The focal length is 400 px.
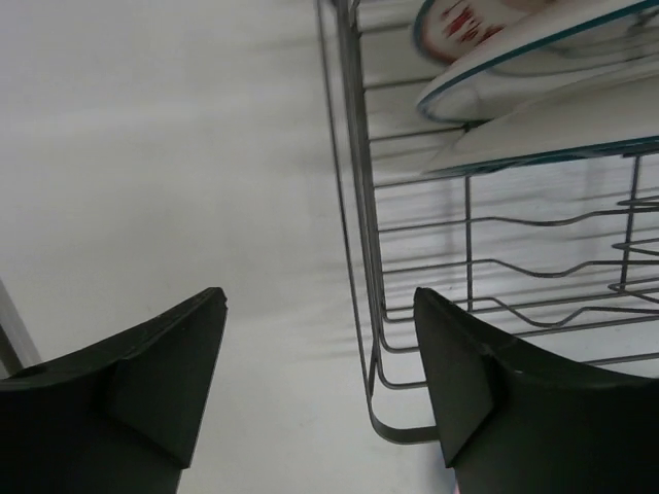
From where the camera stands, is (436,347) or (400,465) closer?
(436,347)

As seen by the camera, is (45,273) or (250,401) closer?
(45,273)

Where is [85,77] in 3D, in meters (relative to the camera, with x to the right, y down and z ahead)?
(-0.156, -0.111, 0.252)

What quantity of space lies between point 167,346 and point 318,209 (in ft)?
0.65

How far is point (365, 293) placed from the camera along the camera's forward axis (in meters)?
0.31

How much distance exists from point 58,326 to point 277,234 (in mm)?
195

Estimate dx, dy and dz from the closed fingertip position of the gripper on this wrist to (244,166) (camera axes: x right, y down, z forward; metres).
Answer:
(-0.054, -0.075, 0.125)

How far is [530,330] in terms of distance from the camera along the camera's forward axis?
328mm

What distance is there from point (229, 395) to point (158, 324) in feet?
0.87

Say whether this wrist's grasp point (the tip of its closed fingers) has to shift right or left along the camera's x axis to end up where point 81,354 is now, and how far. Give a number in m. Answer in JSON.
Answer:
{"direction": "left", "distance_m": 0.049}

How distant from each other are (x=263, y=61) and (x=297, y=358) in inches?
8.80

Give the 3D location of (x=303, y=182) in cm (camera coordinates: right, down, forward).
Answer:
(-2.0, -4.9, 27.9)

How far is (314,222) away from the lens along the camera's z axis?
290 mm

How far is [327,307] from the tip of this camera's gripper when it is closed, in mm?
168

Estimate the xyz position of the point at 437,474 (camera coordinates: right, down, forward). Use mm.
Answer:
(101, 214, 385)

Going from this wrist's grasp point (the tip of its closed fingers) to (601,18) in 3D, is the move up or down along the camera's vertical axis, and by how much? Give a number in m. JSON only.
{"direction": "up", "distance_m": 0.076}

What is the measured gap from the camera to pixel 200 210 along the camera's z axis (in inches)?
11.23

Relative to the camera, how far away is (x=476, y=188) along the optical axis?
11.14 inches

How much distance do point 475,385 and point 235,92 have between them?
23.5 cm

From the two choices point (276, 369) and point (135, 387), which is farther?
point (276, 369)

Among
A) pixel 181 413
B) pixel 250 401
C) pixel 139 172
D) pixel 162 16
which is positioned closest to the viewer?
pixel 181 413

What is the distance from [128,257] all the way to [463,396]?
275 mm

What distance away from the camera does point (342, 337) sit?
0.33 metres

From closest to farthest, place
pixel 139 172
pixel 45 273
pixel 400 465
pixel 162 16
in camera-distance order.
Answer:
pixel 162 16 → pixel 139 172 → pixel 45 273 → pixel 400 465

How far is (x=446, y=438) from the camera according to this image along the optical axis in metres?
0.11

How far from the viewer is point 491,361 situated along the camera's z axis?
7.9 cm

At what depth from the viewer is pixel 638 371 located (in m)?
0.34
